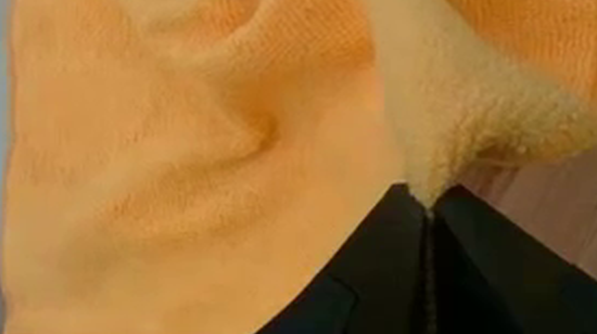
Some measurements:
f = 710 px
Prompt: the surface at 283,109 or the surface at 14,33 nearer to camera
Response: the surface at 283,109

Prompt: Can you measure the surface at 153,120 to the surface at 283,109?
Response: about 2.1 inches

Prompt: What's the spatial distance between the surface at 14,33 and the surface at 174,252?
Response: about 4.7 inches

Prompt: Give the depth of the surface at 467,55 relative to the camera.
Response: about 4.6 inches

Prompt: Range to the surface at 153,120?
Response: about 9.7 inches

Prompt: Nearer to camera: the surface at 331,94, or the surface at 174,252?
Response: the surface at 331,94

Prompt: What's the z-distance of the surface at 194,246 from the camera?
Response: about 9.6 inches

